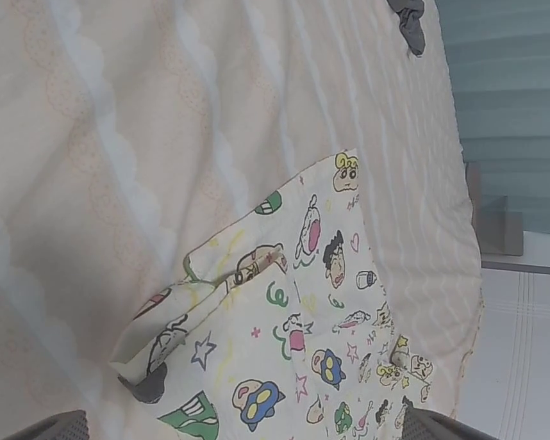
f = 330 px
The spot at (186,150) or the spot at (78,91): which one is farther away from the camera? Answer in JSON.
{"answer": "spot at (186,150)"}

Could you estimate how far the spot at (10,11) is from the camera? Measure in cm. Answer in JSON.
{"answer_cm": 11.0}

If I drew a straight line from the spot at (246,257) to the spot at (408,301), how long would it be? Measure in cm. Answer in JSON.
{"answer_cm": 42.3}

Tell me how far into the scene the spot at (246,257) sits, measured from the camera. Measure in cm. Answer in JSON.
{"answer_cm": 23.0}

checking depth order, the spot at (196,257) or the spot at (522,215) nearer the camera? Answer in JSON.
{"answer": "spot at (196,257)"}

Please report the distance between the lens and the spot at (408,301). Measure in cm. Answer in JSON.
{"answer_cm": 54.9}

what's the real distance the spot at (78,91) to the spot at (186,150)
Measure in cm. Answer in JSON.
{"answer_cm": 7.0}

